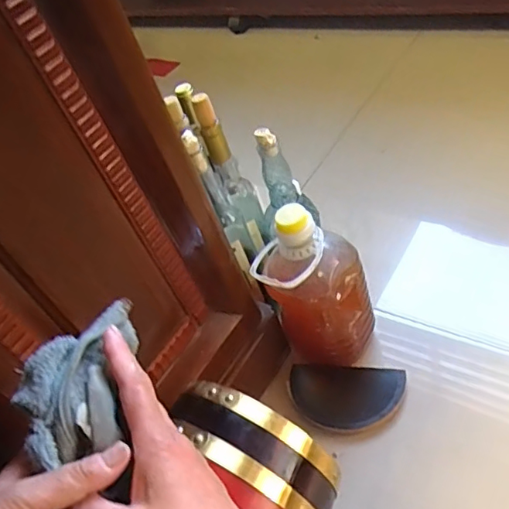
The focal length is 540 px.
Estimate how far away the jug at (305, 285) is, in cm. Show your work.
Opposite edges: (275, 212), (358, 360)
Real size: about 22.2 cm
Apparent size = sqrt((358 - 275)^2 + (360 - 212)^2) = 170 px
Depth = focal length * real size / apparent size = 540 * 22.2 / 170 = 70.5 cm
